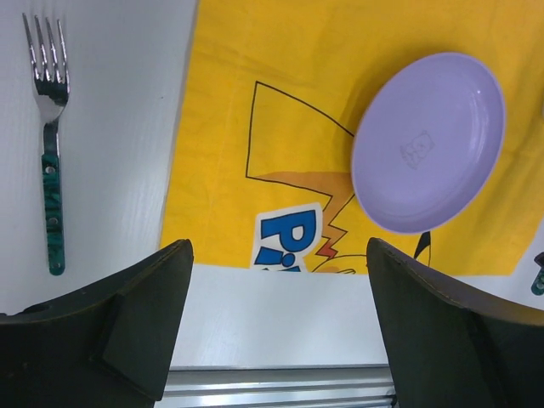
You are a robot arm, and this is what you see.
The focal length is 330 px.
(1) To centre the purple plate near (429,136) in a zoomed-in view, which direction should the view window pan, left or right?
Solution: right
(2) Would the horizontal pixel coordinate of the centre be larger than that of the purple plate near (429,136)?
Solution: no
